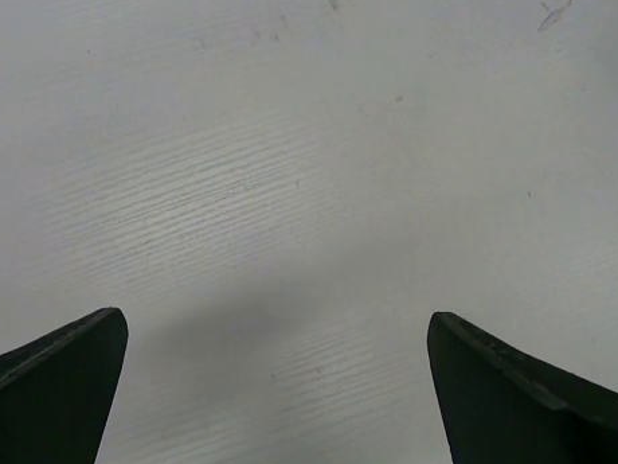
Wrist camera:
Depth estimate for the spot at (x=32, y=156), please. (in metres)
0.263
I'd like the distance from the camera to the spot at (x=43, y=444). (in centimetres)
9.8
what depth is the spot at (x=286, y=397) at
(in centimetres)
27.4
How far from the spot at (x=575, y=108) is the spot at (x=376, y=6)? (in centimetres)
12.9
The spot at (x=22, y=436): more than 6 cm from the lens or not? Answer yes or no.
yes
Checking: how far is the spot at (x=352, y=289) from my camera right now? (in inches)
11.1
